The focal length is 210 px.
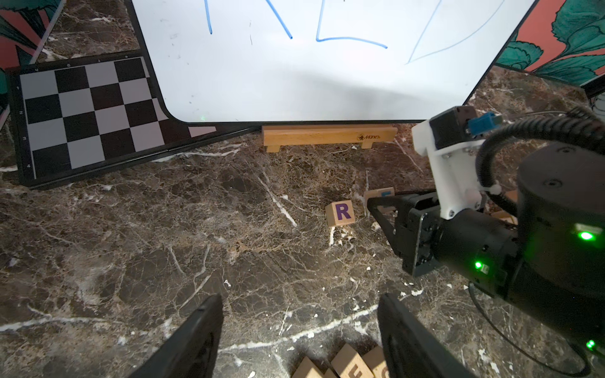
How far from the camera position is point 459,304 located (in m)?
0.314

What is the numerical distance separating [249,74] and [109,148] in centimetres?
18.3

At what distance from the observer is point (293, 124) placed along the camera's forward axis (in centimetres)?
28.2

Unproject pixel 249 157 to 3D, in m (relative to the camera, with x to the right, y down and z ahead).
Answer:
(-0.070, -0.036, 0.310)

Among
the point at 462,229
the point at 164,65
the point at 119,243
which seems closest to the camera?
the point at 462,229

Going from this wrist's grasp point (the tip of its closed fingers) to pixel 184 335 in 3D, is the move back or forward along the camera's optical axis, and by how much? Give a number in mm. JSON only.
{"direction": "back", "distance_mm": 26}

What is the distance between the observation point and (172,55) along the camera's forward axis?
20.0 cm

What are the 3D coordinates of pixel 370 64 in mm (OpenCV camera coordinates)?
(86, -130, 249)

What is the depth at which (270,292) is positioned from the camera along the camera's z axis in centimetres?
26.6

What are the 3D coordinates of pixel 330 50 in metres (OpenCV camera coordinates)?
(0.036, -0.134, 0.228)

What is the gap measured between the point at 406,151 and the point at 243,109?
0.283 meters

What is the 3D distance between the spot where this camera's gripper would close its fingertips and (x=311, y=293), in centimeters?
19.9

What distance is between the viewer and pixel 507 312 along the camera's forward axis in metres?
0.326

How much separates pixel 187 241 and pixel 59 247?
0.132 metres

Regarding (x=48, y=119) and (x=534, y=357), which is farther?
(x=534, y=357)

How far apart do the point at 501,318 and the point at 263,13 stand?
0.497 meters

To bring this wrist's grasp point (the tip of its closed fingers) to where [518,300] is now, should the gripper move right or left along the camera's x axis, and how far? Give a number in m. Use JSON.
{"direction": "right", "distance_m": 0.157}

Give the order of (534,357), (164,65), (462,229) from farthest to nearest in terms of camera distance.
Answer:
(534,357)
(164,65)
(462,229)

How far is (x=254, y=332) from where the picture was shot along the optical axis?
0.250 metres

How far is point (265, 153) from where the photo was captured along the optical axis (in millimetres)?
317

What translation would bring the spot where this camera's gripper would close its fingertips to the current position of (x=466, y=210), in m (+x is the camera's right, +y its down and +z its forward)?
(0.155, -0.027, 0.099)

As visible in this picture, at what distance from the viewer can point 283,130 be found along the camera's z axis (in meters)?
0.266

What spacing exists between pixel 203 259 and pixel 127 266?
8.2 cm

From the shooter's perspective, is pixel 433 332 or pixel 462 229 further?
pixel 433 332

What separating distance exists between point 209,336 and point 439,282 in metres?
0.349

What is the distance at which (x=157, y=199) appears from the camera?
269 mm

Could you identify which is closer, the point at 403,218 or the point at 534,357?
the point at 403,218
